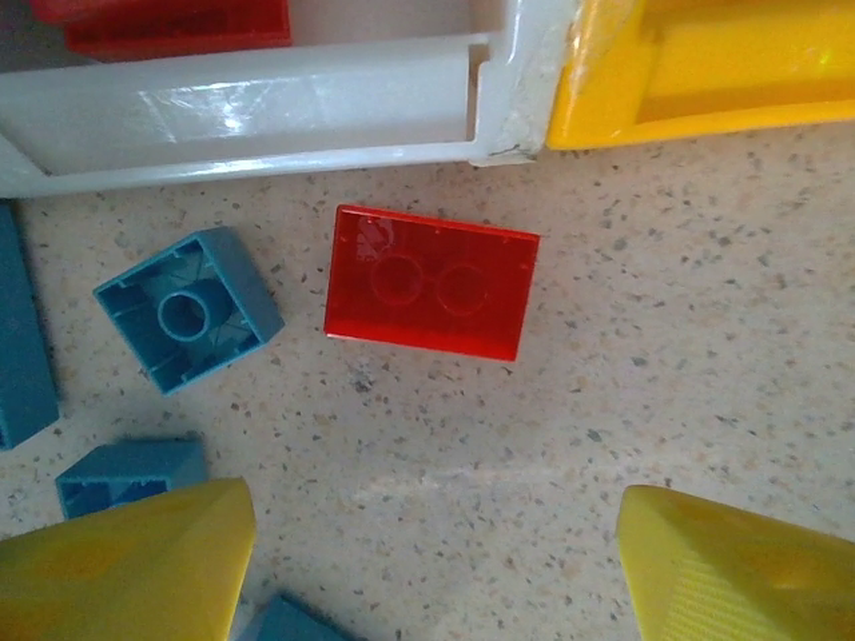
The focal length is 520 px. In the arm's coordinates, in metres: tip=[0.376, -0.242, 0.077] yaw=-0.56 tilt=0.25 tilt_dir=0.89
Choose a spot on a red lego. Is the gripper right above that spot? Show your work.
Red lego: pixel (430, 281)
Where the gripper would land: (429, 387)
Error right in the picture ~ 0.000 m
Error up in the picture ~ 0.036 m
Picture right, in the arm's axes = (cos(yaw), sin(yaw)) = (cos(-0.56), sin(-0.56)) = (0.847, -0.531)
Picture up, in the arm's axes = (-sin(yaw), cos(yaw)) = (0.531, 0.847)
Move = error right * picture right + error up * picture up = 0.000 * (0.847, -0.531) + 0.036 * (0.531, 0.847) = (0.019, 0.030) m
Target = tip + move = (0.376, -0.242) + (0.019, 0.030) = (0.395, -0.212) m
Distance to move = sqrt(0.019**2 + 0.030**2) = 0.036 m
Lined up (within 0.02 m)? 0.036 >= 0.02, so no
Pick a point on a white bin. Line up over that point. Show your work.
White bin: pixel (242, 120)
Where the gripper would land: (429, 387)
Error right in the picture ~ -0.036 m
Error up in the picture ~ 0.069 m
Picture right, in the arm's axes = (cos(yaw), sin(yaw)) = (cos(-0.56), sin(-0.56)) = (0.847, -0.531)
Picture up, in the arm's axes = (-sin(yaw), cos(yaw)) = (0.531, 0.847)
Move = error right * picture right + error up * picture up = -0.036 * (0.847, -0.531) + 0.069 * (0.531, 0.847) = (0.006, 0.078) m
Target = tip + move = (0.376, -0.242) + (0.006, 0.078) = (0.382, -0.164) m
Distance to move = sqrt(0.006**2 + 0.078**2) = 0.078 m
Lined up already (within 0.02 m)? 0.078 >= 0.02, so no
